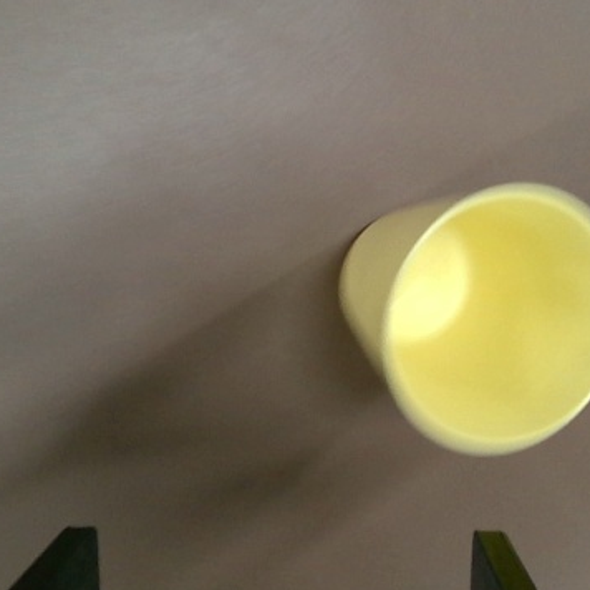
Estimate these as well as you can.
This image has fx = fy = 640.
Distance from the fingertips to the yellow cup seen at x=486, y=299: 128 mm.
